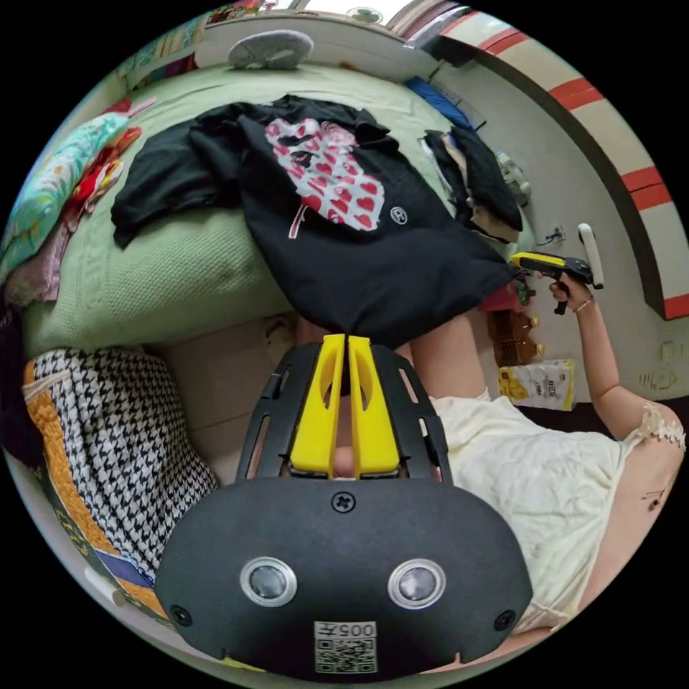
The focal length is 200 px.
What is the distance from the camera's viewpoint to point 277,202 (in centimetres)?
27.6

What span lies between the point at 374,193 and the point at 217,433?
2.952 ft

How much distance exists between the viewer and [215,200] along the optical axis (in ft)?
0.791

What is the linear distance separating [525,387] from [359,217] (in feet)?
4.988

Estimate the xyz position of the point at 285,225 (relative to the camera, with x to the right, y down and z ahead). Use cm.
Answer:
(-10.0, -20.2, 28.3)

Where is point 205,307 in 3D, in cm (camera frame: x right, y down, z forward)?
(-24.3, -7.2, 29.3)

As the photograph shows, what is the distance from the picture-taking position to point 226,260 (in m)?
0.272

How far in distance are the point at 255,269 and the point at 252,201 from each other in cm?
12.0

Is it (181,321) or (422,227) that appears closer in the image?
(181,321)

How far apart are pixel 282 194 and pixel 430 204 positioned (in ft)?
1.186

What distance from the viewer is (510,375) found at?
116.6 cm

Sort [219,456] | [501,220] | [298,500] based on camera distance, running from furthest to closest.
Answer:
1. [219,456]
2. [501,220]
3. [298,500]

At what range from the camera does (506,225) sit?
17.02 inches

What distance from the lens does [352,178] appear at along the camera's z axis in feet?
1.126

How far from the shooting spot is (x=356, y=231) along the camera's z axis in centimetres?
32.7

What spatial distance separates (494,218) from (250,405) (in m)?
1.008

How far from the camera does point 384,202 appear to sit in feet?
1.196

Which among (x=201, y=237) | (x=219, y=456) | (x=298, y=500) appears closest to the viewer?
(x=298, y=500)

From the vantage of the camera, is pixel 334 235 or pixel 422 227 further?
pixel 422 227

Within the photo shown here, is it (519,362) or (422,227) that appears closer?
(422,227)

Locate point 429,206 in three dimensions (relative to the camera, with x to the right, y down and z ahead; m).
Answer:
(0.207, -0.358, 0.406)

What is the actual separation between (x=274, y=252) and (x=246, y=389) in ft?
1.901

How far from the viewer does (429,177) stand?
433mm
